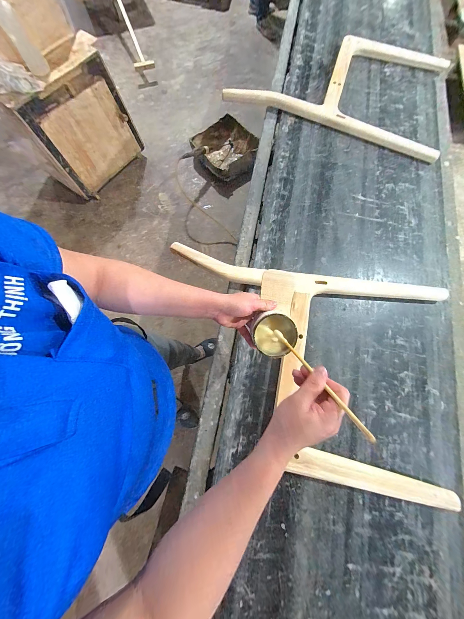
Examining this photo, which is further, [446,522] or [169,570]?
[446,522]

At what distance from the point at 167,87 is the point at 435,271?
223.0 cm

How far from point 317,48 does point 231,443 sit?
1.50 meters

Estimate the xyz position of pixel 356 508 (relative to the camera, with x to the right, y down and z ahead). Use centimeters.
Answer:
(28.3, 44.7, 52.2)

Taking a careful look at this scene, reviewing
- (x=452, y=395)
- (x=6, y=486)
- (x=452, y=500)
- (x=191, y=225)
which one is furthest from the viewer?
(x=191, y=225)

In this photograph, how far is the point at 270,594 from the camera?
19.41 inches

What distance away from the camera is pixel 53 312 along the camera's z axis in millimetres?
205

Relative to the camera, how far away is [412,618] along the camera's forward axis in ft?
1.56

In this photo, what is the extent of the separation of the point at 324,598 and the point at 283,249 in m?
0.80

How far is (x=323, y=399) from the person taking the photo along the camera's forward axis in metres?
0.29

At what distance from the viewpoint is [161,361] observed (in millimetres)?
437

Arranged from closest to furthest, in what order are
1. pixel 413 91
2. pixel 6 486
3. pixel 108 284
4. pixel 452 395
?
pixel 6 486
pixel 108 284
pixel 452 395
pixel 413 91

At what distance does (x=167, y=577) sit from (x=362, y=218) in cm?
85.5

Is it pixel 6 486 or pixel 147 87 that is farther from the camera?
pixel 147 87

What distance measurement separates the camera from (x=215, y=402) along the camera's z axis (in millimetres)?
584

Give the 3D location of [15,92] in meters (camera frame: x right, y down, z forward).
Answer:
(-0.888, -0.901, 0.895)

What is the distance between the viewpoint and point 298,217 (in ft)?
2.24

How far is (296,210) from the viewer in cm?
68.9

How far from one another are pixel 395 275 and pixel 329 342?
0.998 feet

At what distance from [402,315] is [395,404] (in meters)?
0.24

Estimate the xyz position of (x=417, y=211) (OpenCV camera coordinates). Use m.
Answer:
(0.606, -0.325, 0.685)

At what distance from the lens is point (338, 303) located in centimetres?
61.9

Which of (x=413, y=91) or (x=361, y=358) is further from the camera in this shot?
(x=413, y=91)
